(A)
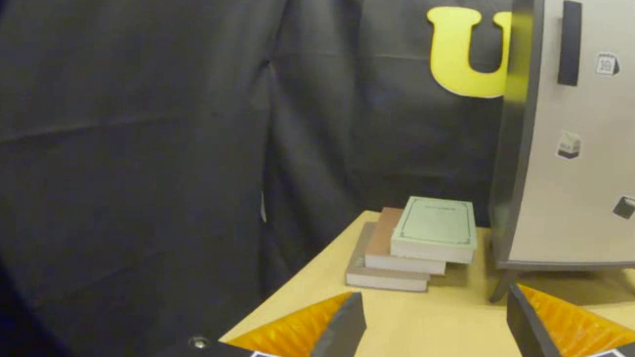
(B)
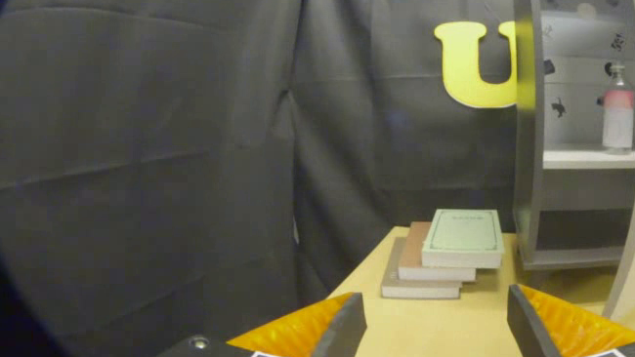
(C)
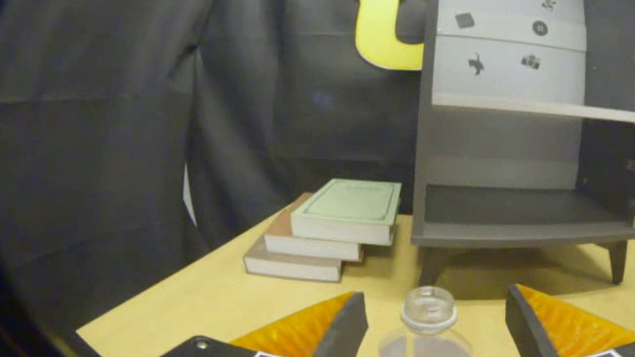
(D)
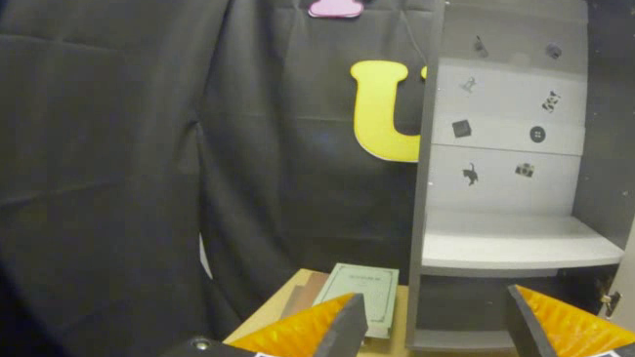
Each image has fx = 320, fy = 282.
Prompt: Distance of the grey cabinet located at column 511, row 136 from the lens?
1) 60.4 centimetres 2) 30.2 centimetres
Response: 1

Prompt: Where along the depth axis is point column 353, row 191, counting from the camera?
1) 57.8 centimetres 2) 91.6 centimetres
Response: 2

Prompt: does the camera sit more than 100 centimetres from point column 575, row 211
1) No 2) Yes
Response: 1

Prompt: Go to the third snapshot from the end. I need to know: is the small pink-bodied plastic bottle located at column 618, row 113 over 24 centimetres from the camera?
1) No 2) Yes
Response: 2

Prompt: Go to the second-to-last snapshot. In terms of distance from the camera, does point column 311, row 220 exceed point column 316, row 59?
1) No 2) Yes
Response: 1

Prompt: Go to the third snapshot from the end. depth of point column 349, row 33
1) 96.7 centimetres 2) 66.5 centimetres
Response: 1

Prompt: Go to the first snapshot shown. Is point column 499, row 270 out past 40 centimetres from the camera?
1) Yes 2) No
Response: 1

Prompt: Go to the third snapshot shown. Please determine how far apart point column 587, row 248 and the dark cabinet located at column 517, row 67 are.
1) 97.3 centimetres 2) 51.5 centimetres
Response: 2

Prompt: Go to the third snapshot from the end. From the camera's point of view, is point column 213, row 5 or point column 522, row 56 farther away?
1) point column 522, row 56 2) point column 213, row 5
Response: 2

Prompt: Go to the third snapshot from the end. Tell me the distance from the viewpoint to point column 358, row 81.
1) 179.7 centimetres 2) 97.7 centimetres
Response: 2

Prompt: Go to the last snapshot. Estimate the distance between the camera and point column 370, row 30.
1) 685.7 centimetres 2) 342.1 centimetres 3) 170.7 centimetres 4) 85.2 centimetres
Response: 4

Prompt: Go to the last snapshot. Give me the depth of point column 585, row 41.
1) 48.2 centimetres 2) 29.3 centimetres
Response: 1

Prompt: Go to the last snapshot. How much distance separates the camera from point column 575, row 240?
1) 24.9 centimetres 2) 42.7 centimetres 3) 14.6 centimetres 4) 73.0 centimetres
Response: 2

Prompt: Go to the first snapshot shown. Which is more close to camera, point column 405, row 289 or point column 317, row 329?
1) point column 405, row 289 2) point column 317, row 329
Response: 2

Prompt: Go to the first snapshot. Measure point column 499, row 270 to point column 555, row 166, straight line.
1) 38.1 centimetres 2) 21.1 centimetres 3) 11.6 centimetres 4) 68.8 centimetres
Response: 1

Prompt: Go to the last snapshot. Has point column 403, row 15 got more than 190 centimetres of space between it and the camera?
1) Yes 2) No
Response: 2

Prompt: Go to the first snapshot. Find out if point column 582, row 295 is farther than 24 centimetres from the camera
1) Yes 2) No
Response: 1

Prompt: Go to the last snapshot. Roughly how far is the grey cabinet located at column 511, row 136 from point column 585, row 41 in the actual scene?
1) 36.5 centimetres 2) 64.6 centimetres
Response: 1

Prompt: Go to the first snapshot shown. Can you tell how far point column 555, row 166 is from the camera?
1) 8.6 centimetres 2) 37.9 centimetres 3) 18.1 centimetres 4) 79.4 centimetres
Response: 2

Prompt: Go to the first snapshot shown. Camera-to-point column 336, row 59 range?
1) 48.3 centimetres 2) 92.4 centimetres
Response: 2

